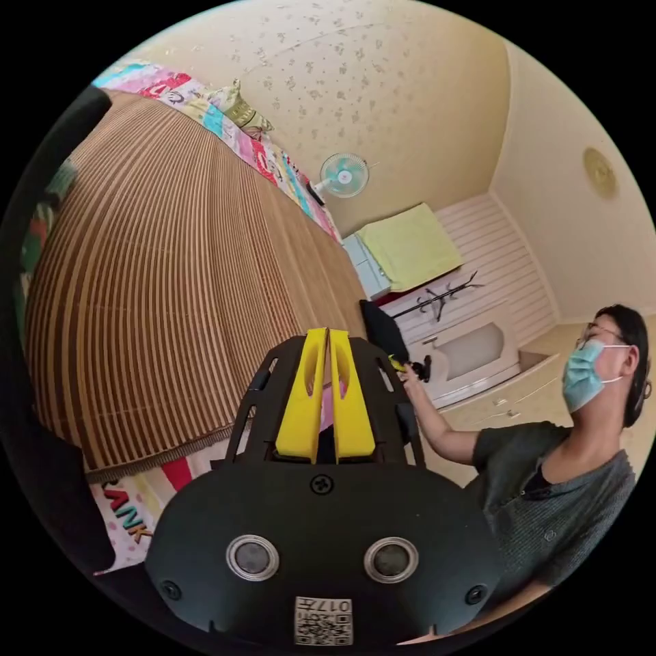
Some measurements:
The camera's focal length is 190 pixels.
From the camera's viewpoint, the closer of the striped bamboo mat @ (170, 294) and the white cabinet @ (367, 270) is the striped bamboo mat.
Along the camera's viewing axis, the coat rack @ (445, 296) is seven feet out.
The yellow towel @ (410, 246) is at a depth of seven feet.
The distance from the camera to the point at (486, 230) is six feet.
